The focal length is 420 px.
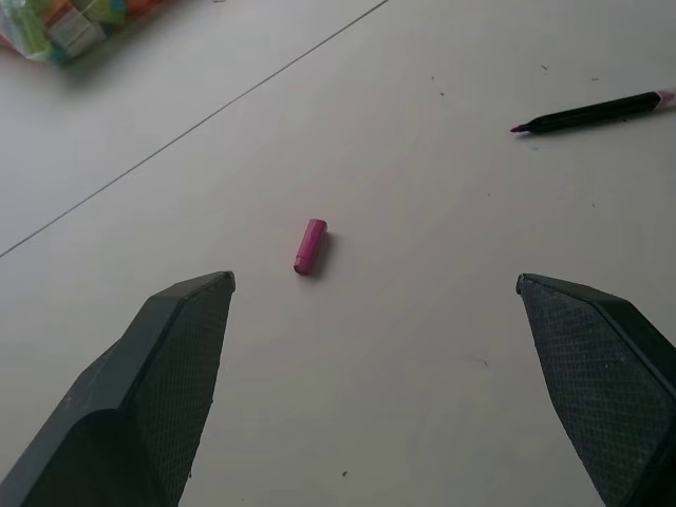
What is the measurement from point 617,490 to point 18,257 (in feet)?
0.98

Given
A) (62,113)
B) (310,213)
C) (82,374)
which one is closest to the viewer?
(82,374)

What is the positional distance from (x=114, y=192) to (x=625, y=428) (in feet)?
0.94

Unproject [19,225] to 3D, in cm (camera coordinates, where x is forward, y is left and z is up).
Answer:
(26.1, 20.1, 1.9)

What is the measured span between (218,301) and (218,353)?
0.037 feet

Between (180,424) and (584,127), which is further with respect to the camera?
(584,127)

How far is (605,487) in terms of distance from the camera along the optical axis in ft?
0.23

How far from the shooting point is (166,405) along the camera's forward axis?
0.215 feet

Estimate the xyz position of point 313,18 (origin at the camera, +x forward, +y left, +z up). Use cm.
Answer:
(36.1, 2.1, 20.7)

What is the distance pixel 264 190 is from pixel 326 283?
7.8 cm

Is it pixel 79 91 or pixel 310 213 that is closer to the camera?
pixel 310 213

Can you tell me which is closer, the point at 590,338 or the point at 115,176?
the point at 590,338

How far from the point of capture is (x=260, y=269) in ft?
0.75

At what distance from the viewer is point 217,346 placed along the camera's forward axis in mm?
90

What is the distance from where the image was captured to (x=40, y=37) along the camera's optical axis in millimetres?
341

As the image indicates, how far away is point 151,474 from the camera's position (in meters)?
0.06

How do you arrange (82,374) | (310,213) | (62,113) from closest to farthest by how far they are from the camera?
1. (82,374)
2. (310,213)
3. (62,113)

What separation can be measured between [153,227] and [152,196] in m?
0.03

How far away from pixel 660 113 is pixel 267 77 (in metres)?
0.27

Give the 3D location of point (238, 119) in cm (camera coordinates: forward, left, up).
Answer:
(29.9, 7.1, 9.7)

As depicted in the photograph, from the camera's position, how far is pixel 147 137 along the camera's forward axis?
0.30 meters

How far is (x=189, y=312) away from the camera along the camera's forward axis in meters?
0.07

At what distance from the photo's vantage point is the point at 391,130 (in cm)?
28.0
